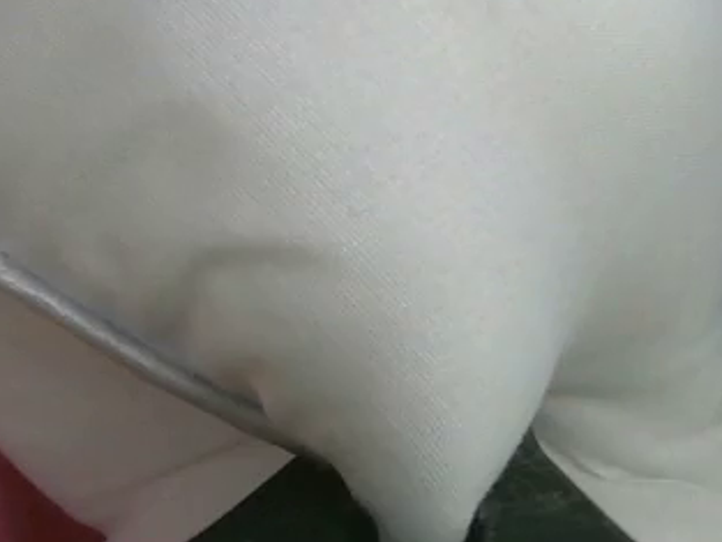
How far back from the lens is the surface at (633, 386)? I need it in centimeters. approx. 11.9 cm
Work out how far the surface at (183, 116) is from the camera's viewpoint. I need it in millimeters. approx. 87 mm
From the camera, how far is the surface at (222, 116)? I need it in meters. approx. 0.085 m
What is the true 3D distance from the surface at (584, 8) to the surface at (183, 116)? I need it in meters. approx. 0.043 m
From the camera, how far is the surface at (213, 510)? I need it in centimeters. approx. 11.1 cm
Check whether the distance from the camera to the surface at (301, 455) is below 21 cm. yes
